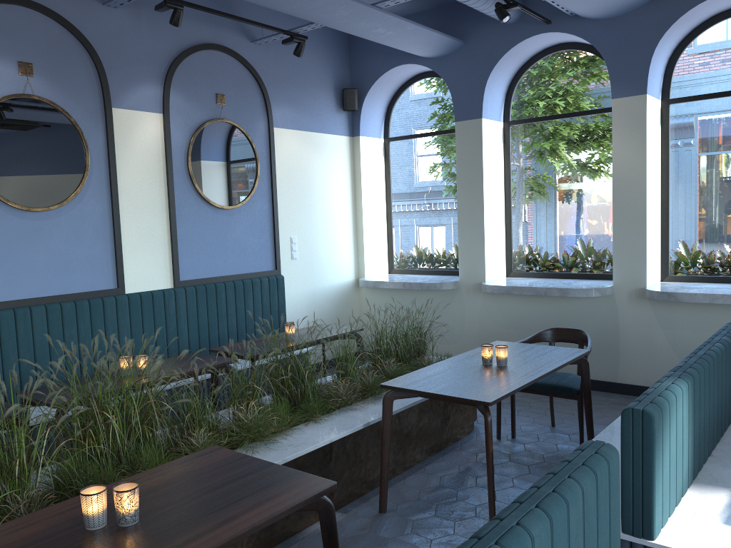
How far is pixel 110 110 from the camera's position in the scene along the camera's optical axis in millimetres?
5124

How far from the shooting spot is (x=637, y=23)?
5.47 m

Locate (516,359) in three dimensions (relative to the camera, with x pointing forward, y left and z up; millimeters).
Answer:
(4065, -969, -552)

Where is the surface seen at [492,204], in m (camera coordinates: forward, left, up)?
(6.70, -1.35, 0.74)

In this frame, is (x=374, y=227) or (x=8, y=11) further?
(x=374, y=227)

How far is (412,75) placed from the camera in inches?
294

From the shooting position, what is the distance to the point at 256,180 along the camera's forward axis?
635cm

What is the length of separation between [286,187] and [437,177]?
185 centimetres

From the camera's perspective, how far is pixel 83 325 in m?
4.94

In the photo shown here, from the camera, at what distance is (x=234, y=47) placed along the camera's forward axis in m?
6.13

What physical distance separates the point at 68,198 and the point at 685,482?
4.50m

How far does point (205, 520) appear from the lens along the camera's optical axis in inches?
79.2

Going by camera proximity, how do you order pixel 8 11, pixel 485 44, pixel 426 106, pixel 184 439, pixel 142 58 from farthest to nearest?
pixel 426 106
pixel 485 44
pixel 142 58
pixel 8 11
pixel 184 439

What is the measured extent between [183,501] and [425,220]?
5.78m

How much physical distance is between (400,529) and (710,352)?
1.87 metres

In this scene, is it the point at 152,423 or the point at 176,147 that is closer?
the point at 152,423

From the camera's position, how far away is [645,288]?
5.51 metres

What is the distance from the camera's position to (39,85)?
4713 mm

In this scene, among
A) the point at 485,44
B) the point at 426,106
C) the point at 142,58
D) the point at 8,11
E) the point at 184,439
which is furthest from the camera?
the point at 426,106

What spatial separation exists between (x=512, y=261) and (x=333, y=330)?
248 cm

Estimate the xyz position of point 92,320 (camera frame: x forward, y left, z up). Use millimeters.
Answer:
(4996, 2155, -369)

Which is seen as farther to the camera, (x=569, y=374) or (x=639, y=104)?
(x=639, y=104)

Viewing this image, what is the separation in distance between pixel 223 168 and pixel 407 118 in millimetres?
2591
